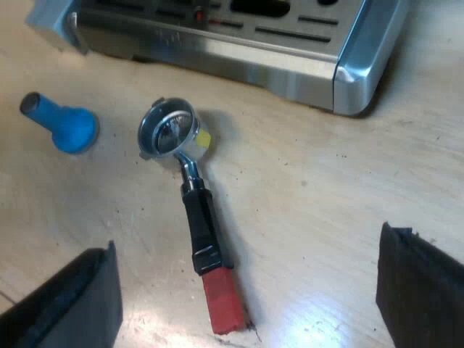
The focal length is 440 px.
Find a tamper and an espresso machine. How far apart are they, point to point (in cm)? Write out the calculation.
Tamper: pixel (69, 127), depth: about 44.4 cm
Espresso machine: pixel (239, 61), depth: about 37.3 cm
Difference in the image plane: about 17.6 cm
Depth difference = 44.4 - 37.3 = 7.1 cm
Distance = sqrt(difference in the image plane^2 + depth difference^2) = sqrt(17.6^2 + 7.1^2) = 19.0 cm
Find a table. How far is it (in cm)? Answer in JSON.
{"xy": [312, 188], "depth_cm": 36.6}
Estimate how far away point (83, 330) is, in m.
0.086
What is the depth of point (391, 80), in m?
0.375
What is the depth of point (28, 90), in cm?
53.0
